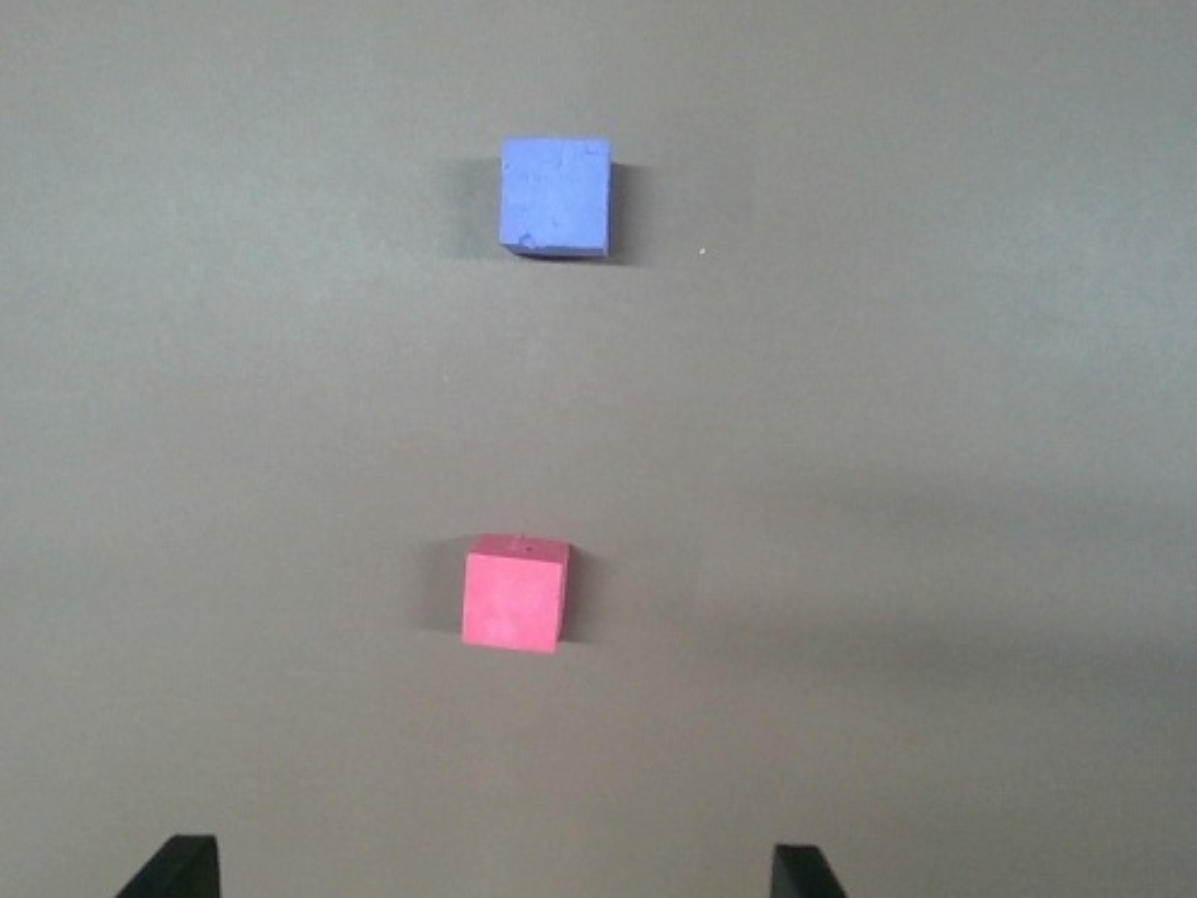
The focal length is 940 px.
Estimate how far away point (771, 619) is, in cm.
63.1
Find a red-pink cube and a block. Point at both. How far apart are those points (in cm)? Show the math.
Red-pink cube: at (512, 592), depth ≈ 58.1 cm
Block: at (556, 182), depth ≈ 53.0 cm
Offset across the image ≈ 23.7 cm
Depth offset = 58.1 - 53.0 = 5.1 cm
Distance = √(offset across the image² + depth offset²) = √(23.7² + 5.1²) = 24.2 cm
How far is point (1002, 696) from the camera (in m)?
0.631
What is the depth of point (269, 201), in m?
0.598
